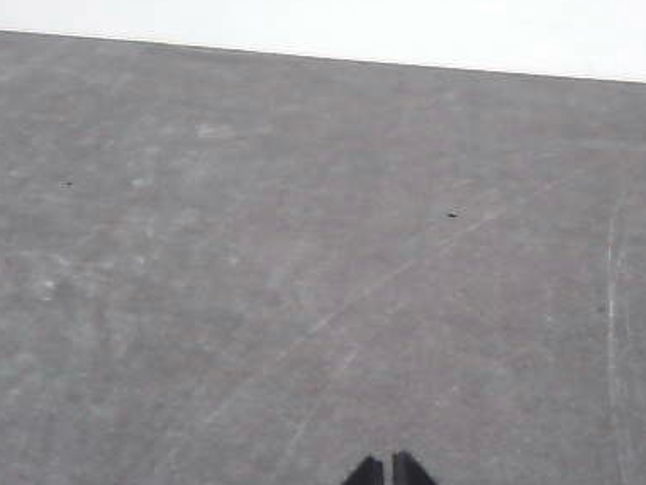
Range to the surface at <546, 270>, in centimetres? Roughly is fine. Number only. 40
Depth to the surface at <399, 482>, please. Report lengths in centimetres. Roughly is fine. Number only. 11
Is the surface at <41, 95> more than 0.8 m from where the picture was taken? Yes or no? No.
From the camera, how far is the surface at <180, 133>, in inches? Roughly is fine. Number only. 21
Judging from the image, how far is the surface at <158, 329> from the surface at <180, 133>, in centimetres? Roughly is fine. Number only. 23
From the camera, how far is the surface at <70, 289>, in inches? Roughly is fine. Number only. 15
